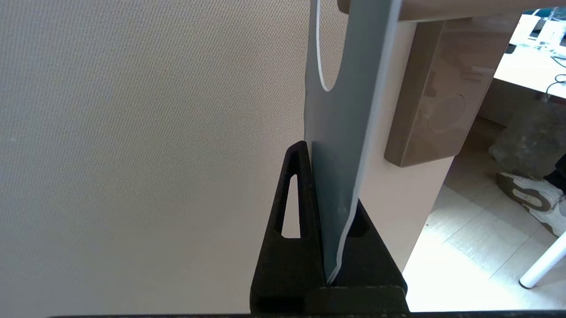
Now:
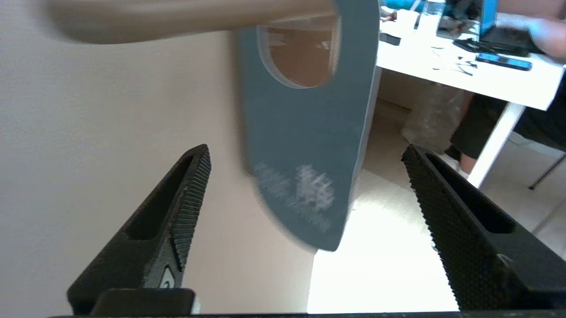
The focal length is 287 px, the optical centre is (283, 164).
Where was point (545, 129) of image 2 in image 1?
out of view
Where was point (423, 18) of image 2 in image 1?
[549, 24]
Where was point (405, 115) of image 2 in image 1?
[497, 131]
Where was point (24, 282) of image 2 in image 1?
[198, 238]
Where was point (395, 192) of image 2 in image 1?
[477, 214]
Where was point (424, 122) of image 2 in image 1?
[521, 141]
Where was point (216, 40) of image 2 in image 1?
[407, 36]
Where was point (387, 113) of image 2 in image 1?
[473, 127]
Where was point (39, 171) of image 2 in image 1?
[241, 142]
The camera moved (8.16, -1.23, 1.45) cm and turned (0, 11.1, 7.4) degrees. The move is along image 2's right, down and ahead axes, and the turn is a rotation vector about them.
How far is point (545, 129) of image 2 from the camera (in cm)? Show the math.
Match in image 1: out of view, so can't triangulate
Depth by eye ~ 99.7 cm
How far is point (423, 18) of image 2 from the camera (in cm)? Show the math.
Match in image 1: (549, 24)
Lens distortion: small
Corrected for the turn = (549, 24) rotated by (0, -11.1, -7.4) degrees = (444, 17)
Shift in x = 444 - 423 = 21 px
Pixels from centre = 444 - 283 = 161 px
Depth = (focal length * move right - pixels from centre * move ahead) / shift = (287 * 8.16 - 161 * 1.45) / 21 = (2341.92 - 233.45) / 21 = 2108.47 / 21 = 100.4 cm
